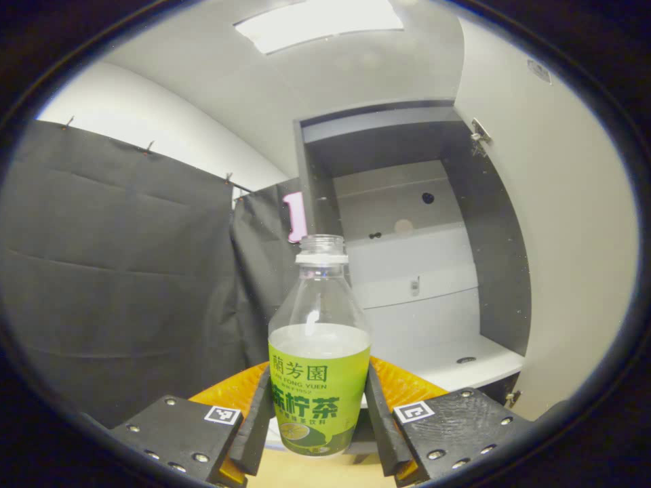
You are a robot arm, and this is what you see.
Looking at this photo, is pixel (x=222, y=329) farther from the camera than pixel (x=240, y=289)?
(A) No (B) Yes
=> A
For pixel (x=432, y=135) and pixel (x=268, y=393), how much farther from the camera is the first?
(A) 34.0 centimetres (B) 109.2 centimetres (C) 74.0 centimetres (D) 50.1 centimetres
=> A
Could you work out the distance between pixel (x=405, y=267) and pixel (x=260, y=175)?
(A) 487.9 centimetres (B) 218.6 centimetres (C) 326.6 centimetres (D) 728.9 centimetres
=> B
